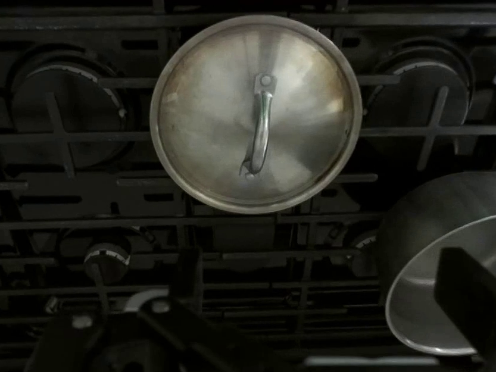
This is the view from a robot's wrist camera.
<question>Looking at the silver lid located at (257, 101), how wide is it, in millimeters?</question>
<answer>I'd put it at 179 mm.</answer>
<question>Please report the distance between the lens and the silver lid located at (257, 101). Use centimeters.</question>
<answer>About 38.4 cm from the camera.</answer>
